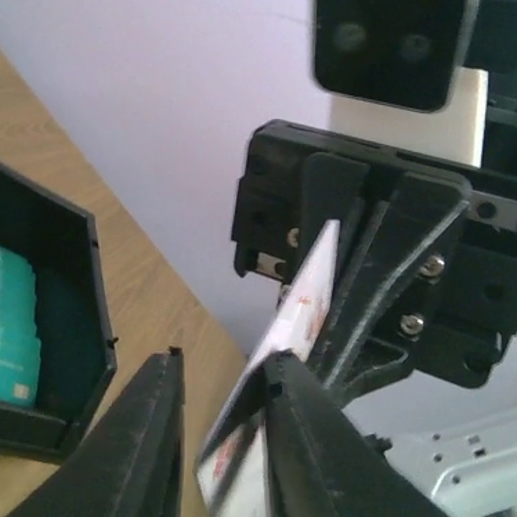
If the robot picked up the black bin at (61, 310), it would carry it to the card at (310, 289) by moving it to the right in the frame.
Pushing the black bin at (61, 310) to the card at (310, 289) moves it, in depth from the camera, closer
